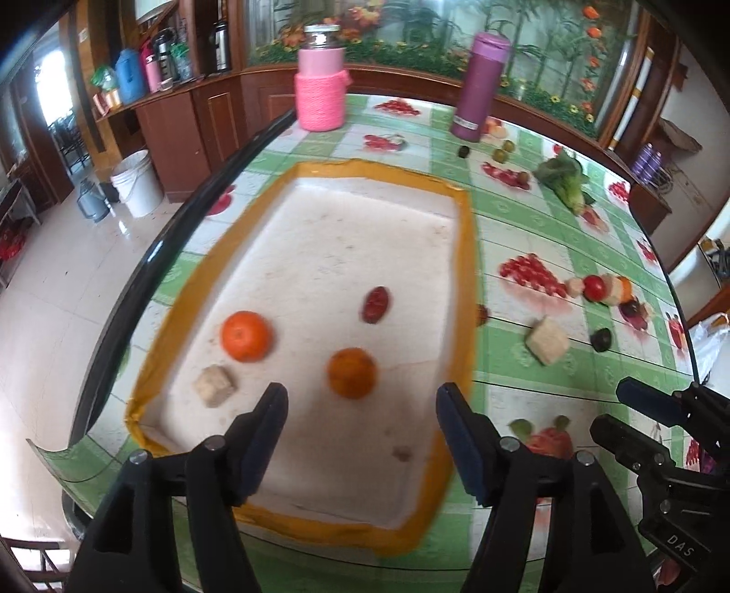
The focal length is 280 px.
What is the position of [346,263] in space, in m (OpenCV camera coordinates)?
(-0.013, -0.043, 0.236)

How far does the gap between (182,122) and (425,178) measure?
1.39 meters

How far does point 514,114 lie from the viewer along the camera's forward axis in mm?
850

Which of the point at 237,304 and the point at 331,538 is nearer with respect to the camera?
the point at 331,538

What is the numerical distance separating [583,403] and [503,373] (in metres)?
0.10

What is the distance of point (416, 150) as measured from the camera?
1.182ft

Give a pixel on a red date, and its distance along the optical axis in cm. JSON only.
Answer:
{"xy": [375, 304], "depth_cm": 20.2}

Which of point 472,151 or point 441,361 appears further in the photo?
point 472,151

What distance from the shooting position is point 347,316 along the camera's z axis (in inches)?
8.27

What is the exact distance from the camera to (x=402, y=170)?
247 millimetres

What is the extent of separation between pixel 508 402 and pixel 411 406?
0.08 m

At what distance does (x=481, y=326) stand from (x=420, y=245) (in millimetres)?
94

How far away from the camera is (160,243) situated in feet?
0.75

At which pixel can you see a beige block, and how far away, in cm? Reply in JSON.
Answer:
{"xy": [213, 385], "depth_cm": 15.4}

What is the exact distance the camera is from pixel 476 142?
414 mm

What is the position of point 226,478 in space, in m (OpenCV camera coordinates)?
(-0.038, 0.046, 0.062)

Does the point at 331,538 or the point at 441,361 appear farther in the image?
the point at 441,361

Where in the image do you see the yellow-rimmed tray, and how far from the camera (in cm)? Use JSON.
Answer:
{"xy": [463, 255], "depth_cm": 21.7}

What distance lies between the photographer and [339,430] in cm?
16.6

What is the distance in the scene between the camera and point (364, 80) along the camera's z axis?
0.87m
